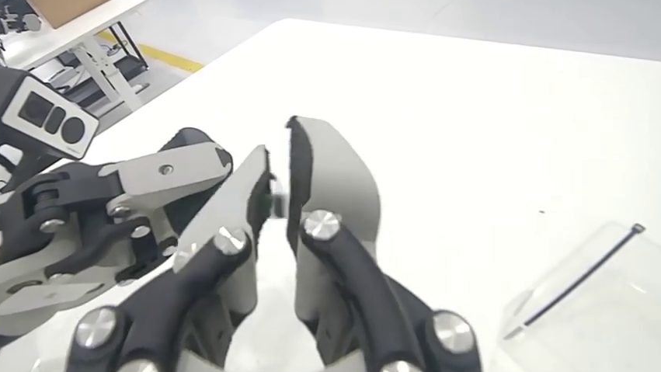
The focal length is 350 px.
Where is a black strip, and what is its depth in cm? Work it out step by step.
Pixel: (607, 255)
Endpoints: (524, 325), (641, 225)
Size in the image = √((641 - 524)² + (325 - 225)²) = 154 px
Real size ≈ 10.0 cm
Distance from the camera = focal length × real size / size in the image = 350 × 10.0 / 154 = 22.7 cm
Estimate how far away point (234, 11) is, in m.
2.634
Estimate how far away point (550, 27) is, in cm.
139.1
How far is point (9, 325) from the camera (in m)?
0.155
